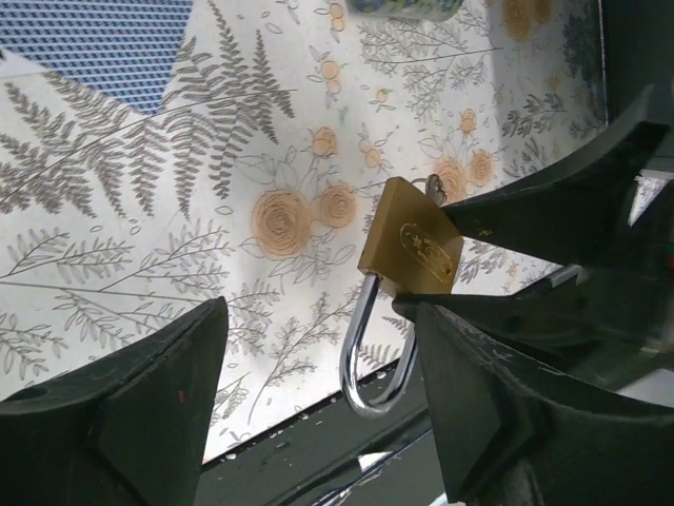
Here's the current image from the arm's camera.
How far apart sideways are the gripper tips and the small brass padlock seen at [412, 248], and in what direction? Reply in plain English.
4.2 cm to the right, approximately.
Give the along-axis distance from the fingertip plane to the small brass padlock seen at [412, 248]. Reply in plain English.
About 6.2 cm.
